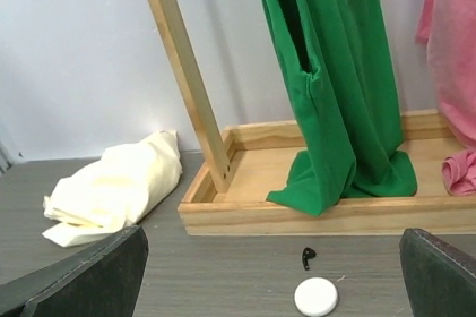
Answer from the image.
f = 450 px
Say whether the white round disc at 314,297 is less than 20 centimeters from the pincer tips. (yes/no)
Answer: no
